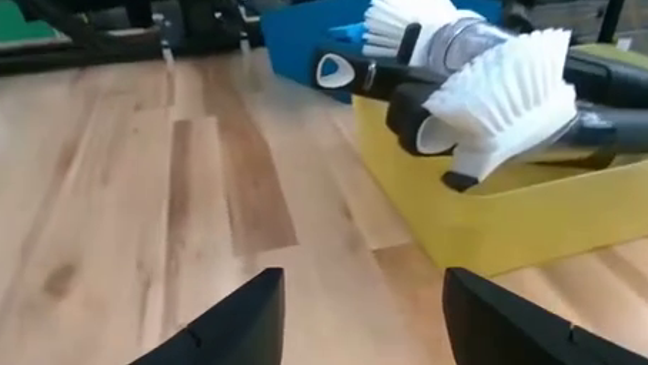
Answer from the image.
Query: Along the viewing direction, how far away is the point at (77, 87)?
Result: Approximately 58.0 centimeters.
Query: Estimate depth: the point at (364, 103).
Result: Looks like 35.9 centimeters.
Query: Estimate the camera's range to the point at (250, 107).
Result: Maybe 50.6 centimeters.
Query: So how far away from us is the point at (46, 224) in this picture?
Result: Estimated at 34.0 centimeters.
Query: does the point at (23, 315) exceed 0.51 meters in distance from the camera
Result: nope
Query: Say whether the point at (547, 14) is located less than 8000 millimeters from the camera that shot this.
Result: yep
